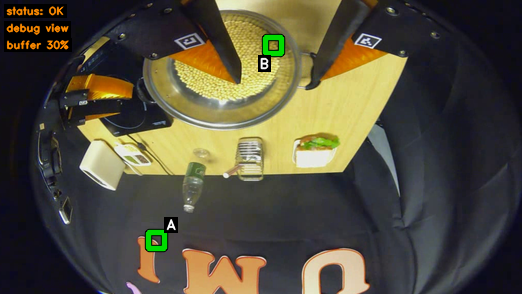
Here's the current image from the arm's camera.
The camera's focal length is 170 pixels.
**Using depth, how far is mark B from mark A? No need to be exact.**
approx. 86 centimeters

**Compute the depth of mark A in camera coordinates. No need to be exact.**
approx. 49 centimeters

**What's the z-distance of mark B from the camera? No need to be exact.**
approx. 24 centimeters

